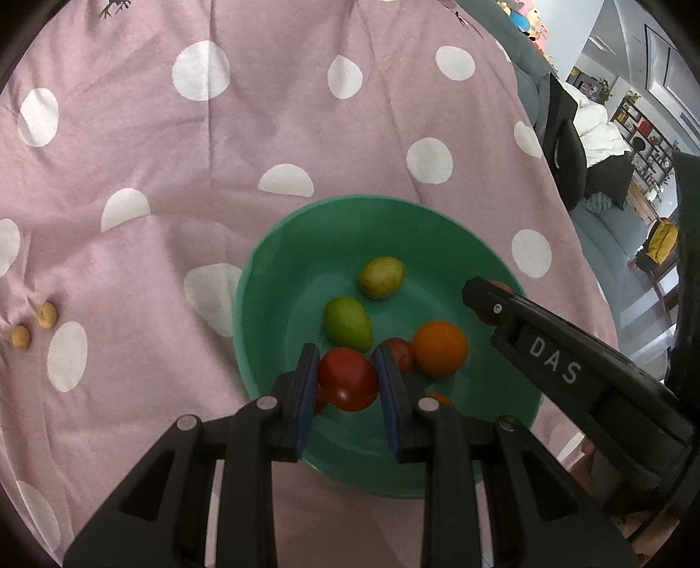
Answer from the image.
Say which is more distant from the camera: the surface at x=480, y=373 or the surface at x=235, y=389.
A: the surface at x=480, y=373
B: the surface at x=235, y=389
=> A
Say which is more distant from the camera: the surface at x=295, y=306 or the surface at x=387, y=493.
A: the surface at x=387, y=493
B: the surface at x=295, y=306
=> B
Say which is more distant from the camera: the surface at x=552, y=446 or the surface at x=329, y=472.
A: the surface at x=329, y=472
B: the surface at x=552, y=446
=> B
